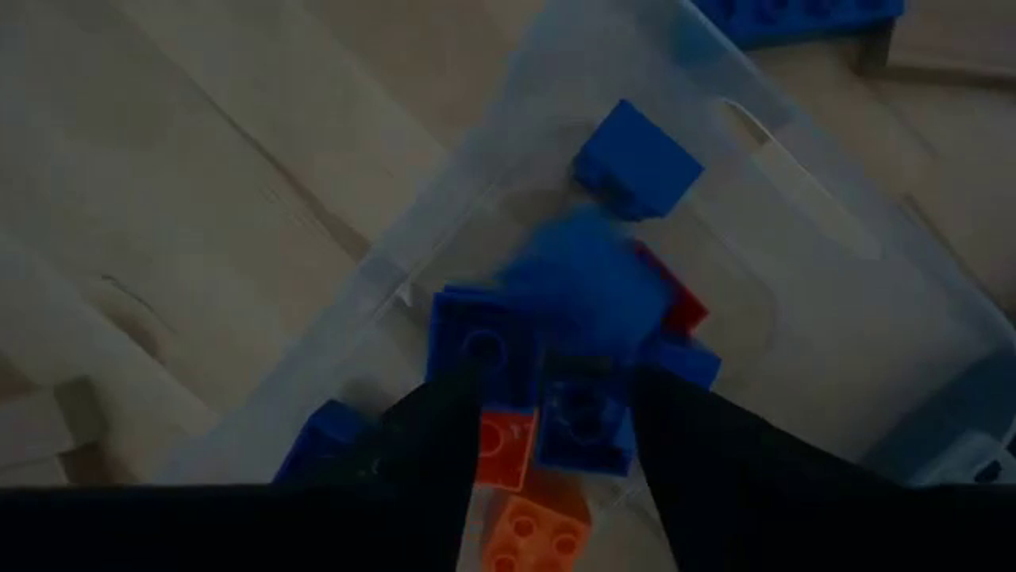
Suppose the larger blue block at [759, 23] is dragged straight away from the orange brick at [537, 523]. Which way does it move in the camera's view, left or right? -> right
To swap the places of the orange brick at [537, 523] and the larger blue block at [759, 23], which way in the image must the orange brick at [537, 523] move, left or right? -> right
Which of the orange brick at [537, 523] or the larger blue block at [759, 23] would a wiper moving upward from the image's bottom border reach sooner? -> the orange brick
